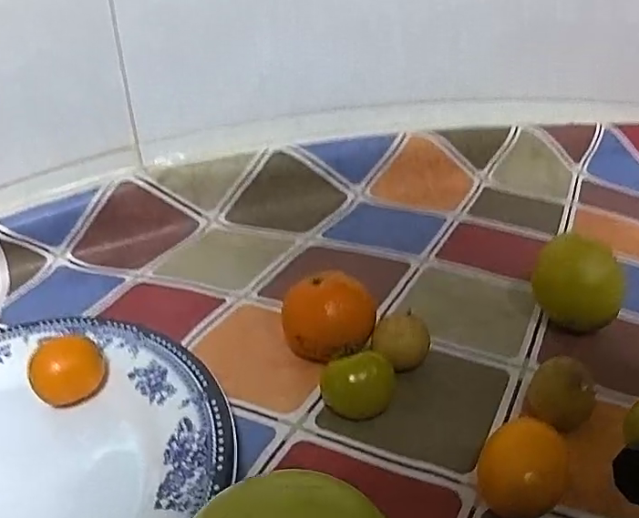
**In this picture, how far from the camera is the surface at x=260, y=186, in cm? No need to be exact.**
40cm.

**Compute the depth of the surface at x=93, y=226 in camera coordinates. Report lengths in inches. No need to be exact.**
14in.

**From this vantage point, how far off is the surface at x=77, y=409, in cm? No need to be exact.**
I'd say 23cm.

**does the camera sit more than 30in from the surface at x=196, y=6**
No

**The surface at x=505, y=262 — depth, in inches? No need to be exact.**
I'd say 13in.

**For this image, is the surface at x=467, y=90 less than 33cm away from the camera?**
No

